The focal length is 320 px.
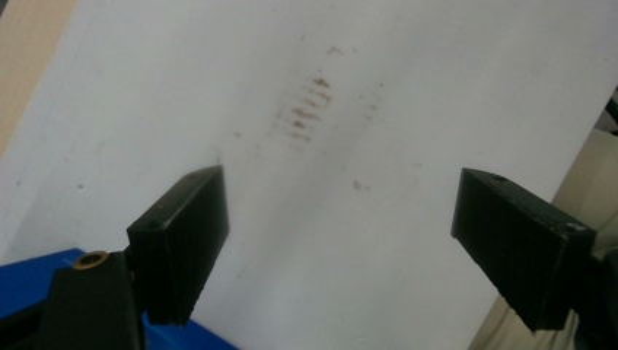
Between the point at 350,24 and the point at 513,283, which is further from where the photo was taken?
the point at 350,24

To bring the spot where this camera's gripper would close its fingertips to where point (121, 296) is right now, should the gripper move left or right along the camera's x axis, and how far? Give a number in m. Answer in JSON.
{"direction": "left", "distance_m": 0.043}

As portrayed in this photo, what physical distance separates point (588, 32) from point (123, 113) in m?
0.45

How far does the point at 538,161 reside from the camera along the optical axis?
28.6cm

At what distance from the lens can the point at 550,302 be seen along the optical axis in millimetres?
68

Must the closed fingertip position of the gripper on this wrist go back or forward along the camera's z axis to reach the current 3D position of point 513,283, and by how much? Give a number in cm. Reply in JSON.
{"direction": "back", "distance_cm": 3.6}

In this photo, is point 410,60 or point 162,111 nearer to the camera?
point 410,60

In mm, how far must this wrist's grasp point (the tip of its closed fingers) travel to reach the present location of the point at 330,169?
189

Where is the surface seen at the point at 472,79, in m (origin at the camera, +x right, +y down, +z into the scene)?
(0.151, -0.088, 0.290)

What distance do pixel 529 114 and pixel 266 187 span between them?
9.97 inches

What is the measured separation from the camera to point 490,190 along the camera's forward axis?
8.5 cm

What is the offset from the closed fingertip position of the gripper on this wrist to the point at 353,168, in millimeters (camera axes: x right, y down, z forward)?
(32, -14, 186)

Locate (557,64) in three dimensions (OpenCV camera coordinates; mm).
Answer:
(225, -100, 284)

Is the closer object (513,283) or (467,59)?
(513,283)

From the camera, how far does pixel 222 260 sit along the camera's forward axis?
0.31 meters

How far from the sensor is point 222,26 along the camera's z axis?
0.31 meters

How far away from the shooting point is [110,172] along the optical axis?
1.050ft

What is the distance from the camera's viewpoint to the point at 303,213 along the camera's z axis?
0.997 feet

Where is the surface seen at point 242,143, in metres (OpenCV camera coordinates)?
(-0.065, -0.031, 0.308)

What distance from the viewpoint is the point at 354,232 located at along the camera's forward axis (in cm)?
30.0

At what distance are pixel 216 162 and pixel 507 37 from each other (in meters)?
0.30

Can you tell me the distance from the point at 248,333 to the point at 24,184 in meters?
0.28

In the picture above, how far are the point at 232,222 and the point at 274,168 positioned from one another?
6.7 centimetres

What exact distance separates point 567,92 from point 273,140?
27.3cm

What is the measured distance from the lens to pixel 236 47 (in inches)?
12.15
